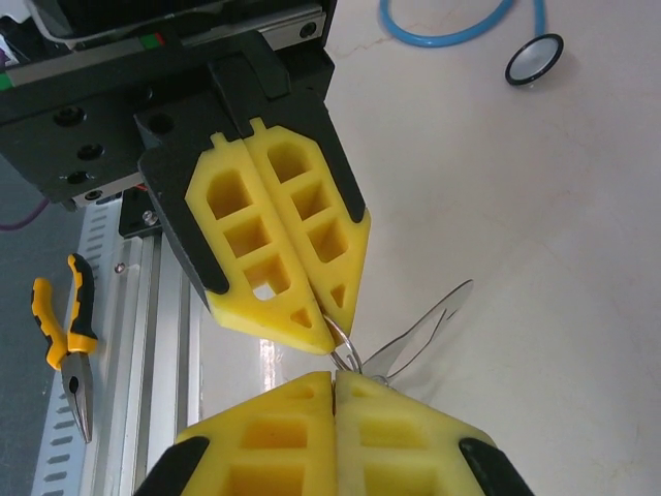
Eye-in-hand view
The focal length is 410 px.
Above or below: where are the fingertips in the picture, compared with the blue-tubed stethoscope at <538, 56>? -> below
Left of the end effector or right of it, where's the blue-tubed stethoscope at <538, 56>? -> right
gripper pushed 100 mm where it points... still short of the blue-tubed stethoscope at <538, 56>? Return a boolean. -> true
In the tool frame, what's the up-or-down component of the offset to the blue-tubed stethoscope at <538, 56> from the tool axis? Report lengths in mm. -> 65 mm up
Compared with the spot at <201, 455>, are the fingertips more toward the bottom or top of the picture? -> top
